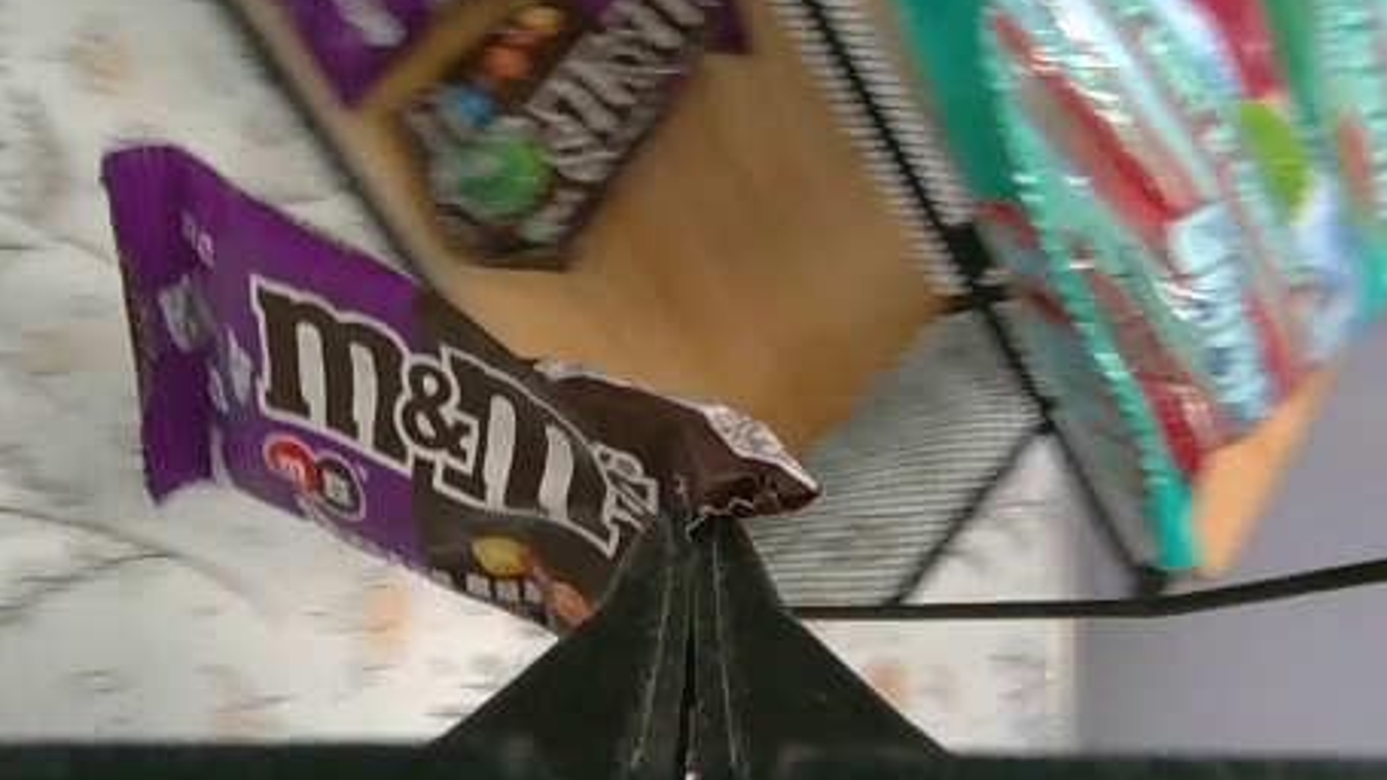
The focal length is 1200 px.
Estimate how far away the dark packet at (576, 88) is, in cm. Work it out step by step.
Physical span: about 4.4 cm
Edge pixels: (505, 22), (637, 144)
Span in the image = sqrt((637 - 505)^2 + (144 - 22)^2) = 180 px
Distance = focal length * physical span / span in the image = 1200 * 4.4 / 180 = 29.3 cm
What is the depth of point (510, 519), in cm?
16.3
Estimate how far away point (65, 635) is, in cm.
24.7
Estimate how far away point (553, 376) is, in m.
0.151
